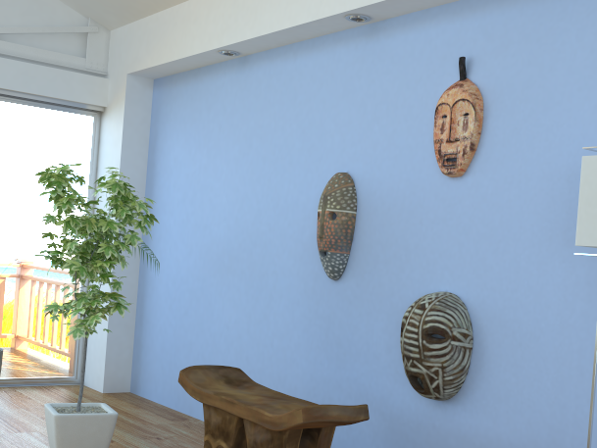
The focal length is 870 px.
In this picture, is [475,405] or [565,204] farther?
[475,405]

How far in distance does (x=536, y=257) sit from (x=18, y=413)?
3301 millimetres

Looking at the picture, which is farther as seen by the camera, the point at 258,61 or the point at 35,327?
the point at 35,327

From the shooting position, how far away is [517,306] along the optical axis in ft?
11.0

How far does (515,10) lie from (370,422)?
6.35ft

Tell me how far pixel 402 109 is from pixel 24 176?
3.18 metres

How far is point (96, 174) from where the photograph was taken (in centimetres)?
640

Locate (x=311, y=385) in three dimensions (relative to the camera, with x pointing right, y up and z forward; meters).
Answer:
(0.07, -0.83, 4.41)

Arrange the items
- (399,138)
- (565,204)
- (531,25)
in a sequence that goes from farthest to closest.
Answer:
(399,138) > (531,25) > (565,204)

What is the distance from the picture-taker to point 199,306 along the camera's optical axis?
213 inches

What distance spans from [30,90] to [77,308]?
2393 millimetres

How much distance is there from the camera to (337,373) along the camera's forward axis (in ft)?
13.9

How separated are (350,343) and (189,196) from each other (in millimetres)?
1899

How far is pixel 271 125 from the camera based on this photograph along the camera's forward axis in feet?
16.2

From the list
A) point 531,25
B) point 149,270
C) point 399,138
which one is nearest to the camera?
point 531,25

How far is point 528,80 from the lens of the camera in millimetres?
3414

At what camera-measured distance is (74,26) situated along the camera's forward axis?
624 centimetres

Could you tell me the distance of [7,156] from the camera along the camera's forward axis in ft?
19.9

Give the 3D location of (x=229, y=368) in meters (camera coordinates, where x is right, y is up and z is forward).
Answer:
(-0.32, -0.68, 4.10)

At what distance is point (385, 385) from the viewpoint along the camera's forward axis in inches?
155

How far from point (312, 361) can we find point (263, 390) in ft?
2.04

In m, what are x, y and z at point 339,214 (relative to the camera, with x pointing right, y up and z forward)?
(0.20, 0.05, 4.22)

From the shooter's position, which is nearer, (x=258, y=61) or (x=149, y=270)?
(x=258, y=61)
